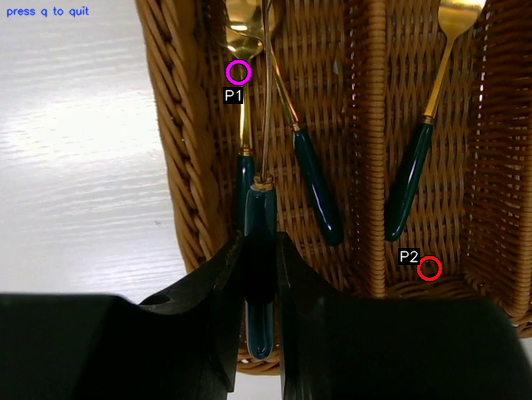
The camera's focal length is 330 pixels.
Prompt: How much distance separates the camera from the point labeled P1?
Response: 19.6 cm

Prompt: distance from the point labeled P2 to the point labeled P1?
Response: 19.1 cm

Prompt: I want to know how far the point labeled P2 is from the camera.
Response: 23.9 cm

